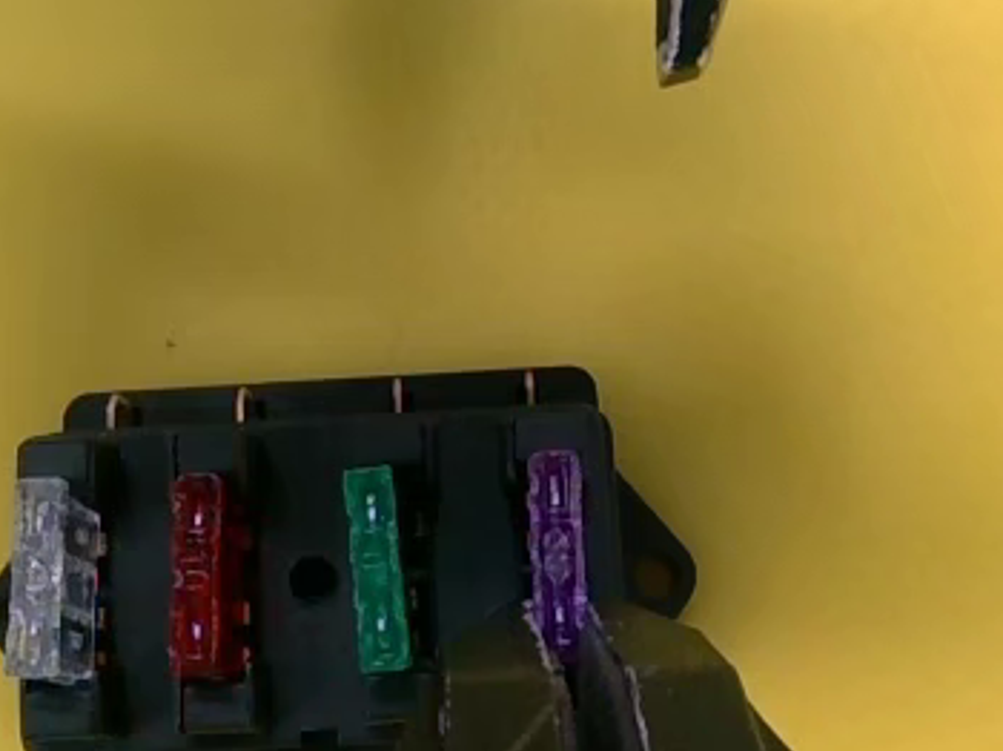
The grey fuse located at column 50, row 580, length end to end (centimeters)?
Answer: I'd guess 1.9 centimeters.
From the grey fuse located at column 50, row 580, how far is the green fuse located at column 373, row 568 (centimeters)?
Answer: 3.1 centimeters
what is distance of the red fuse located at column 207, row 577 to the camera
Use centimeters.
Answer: The depth is 10.9 centimeters.
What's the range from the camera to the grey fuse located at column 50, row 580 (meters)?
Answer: It's roughly 0.108 meters from the lens.
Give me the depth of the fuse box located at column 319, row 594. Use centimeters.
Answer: I'd say 11.8 centimeters.
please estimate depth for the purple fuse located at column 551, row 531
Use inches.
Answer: Roughly 4.1 inches from the viewpoint.
